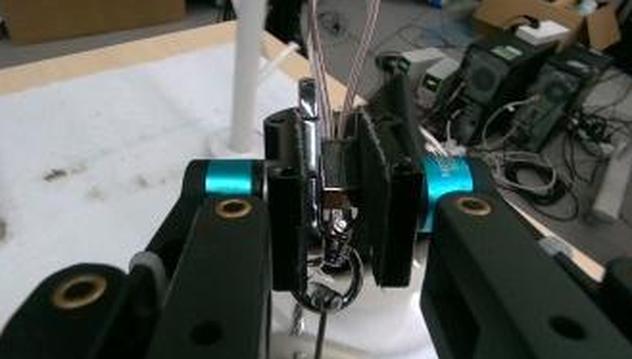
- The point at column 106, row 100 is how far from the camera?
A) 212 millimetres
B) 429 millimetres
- B
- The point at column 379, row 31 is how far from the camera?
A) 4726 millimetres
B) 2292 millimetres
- B
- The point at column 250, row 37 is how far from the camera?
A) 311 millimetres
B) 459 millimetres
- A
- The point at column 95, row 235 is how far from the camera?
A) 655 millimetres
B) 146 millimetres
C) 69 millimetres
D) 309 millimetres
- D
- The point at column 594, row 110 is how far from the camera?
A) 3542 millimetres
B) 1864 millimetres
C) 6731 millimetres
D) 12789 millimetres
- B
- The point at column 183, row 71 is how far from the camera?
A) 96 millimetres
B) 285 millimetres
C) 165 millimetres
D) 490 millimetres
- D
